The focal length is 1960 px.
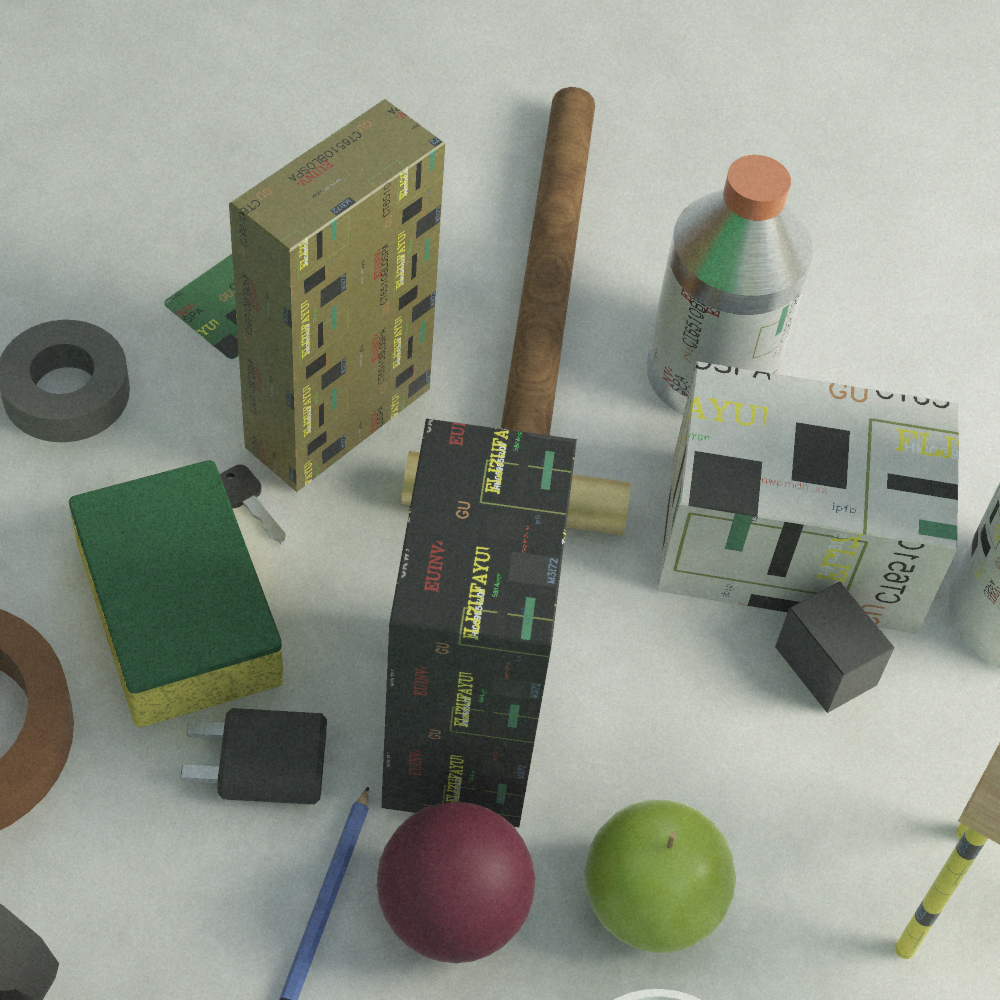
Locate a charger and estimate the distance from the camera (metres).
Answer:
(264, 756), 0.868 metres

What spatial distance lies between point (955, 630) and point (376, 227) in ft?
1.125

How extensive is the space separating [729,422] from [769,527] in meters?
0.057

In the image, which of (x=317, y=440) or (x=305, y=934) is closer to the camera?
(x=305, y=934)

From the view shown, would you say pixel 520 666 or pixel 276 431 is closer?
pixel 520 666

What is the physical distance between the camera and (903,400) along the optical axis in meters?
0.934

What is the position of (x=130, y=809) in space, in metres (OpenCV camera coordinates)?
(-0.164, 0.137, 0.869)

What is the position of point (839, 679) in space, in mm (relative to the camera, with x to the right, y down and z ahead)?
(155, 82, 895)

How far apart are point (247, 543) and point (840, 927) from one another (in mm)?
333

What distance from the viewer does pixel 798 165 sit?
3.691 ft

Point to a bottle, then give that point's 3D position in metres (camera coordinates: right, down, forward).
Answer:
(730,280), at (0.110, -0.104, 0.930)

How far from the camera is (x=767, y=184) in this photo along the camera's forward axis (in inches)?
35.93

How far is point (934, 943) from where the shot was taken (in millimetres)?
858

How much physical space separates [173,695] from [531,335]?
270mm

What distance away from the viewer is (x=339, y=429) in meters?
0.963

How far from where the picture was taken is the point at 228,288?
1042 mm

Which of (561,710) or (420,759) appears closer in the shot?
(420,759)

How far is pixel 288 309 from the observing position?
33.77 inches

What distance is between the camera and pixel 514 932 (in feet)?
2.664
